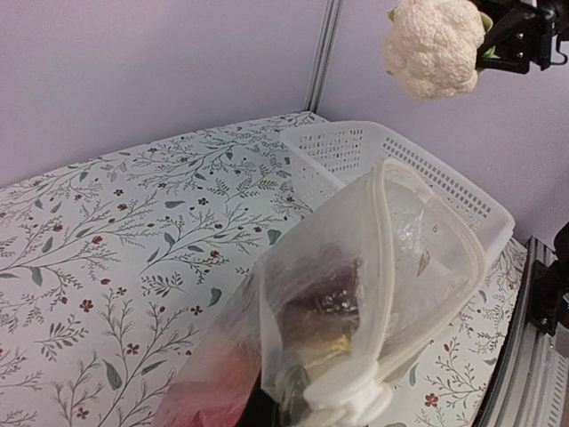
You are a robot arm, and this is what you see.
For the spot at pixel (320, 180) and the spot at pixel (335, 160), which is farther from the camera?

The spot at pixel (335, 160).

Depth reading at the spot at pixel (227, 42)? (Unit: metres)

0.586 meters.

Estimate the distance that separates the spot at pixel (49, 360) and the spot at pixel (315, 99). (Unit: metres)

0.899 meters.

